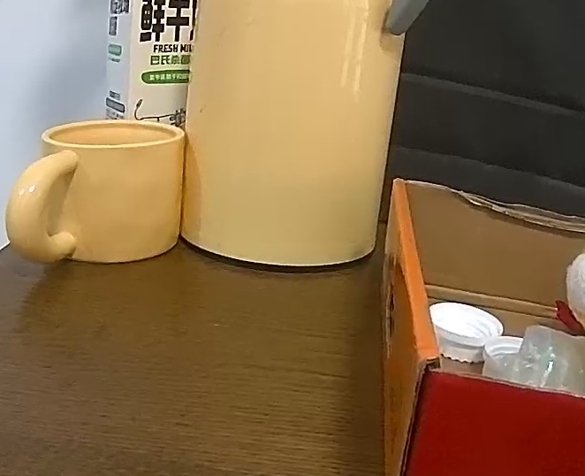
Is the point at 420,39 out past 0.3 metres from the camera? yes
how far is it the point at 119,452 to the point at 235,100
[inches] 9.3 inches
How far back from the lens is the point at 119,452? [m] 0.238 metres
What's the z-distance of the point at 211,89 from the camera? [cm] 41.1 centimetres
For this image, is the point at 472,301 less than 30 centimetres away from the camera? no
